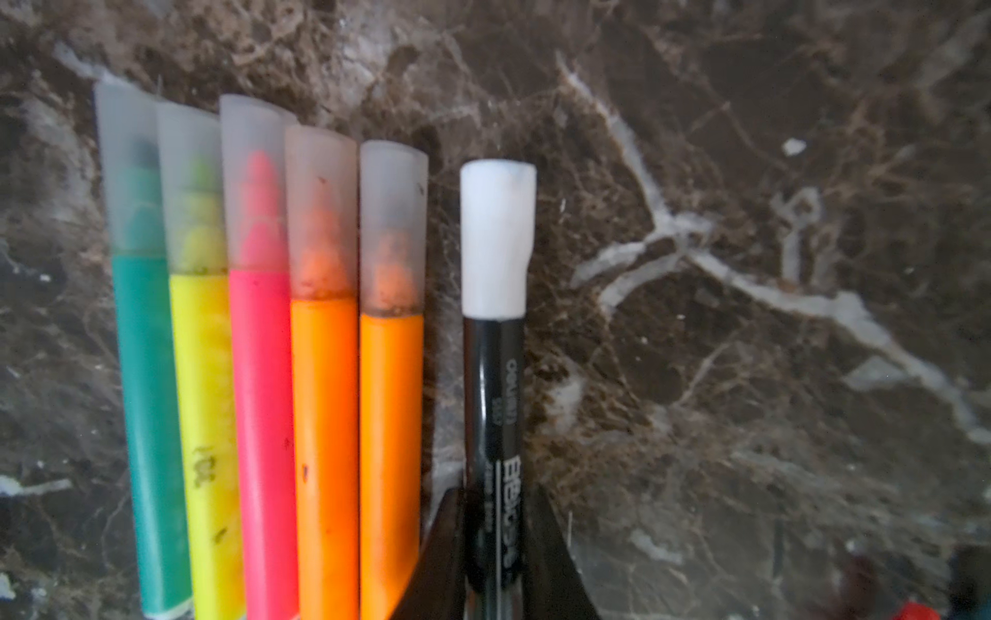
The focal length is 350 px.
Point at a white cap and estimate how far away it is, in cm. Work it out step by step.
Position in the image: (497, 242)
Edge pixels: (461, 240), (533, 240)
Size in pixels = 533 − 461 = 72 px
Actual size ≈ 1.6 cm
Distance = focal length × actual size / size in pixels = 350 × 1.6 / 72 = 7.8 cm
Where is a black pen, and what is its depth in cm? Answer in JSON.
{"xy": [493, 403], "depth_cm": 7.7}
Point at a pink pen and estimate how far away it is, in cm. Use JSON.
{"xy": [263, 403], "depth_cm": 8.8}
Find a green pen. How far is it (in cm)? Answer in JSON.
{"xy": [147, 403], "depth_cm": 8.9}
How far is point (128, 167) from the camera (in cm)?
8.3
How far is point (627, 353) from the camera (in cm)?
8.9
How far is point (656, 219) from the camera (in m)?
0.084
